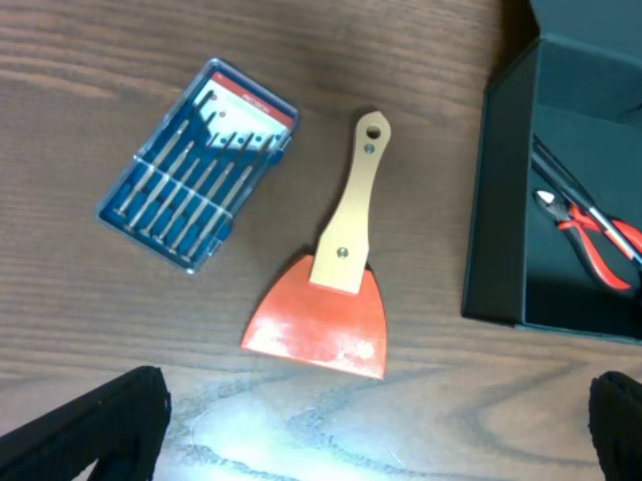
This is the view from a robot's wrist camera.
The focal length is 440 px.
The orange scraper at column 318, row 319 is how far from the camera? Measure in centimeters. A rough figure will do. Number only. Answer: 29
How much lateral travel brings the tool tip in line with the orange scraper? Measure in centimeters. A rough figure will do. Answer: 4 left
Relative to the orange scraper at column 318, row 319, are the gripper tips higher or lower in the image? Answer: lower
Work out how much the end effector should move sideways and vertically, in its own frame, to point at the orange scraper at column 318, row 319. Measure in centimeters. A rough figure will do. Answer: 4 left, then 10 down
